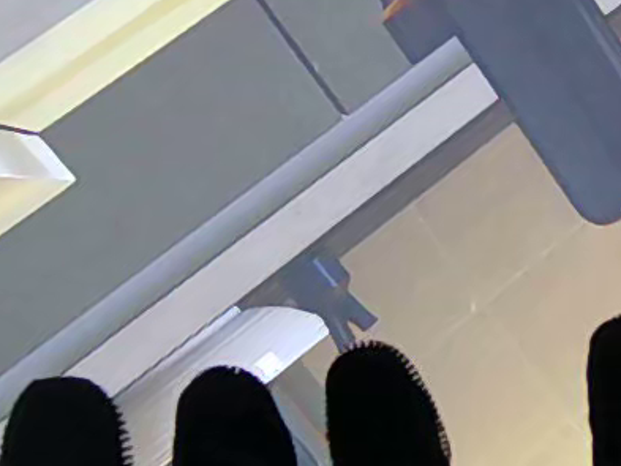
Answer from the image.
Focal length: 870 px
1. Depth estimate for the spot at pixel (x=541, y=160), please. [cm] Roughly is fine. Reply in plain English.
Roughly 52 cm.
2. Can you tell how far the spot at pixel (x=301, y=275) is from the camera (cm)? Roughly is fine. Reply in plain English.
It's roughly 50 cm from the lens.
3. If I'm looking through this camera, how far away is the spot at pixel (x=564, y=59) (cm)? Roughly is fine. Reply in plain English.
52 cm or so.
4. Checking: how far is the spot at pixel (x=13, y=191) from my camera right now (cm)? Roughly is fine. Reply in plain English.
It's roughly 48 cm from the lens.
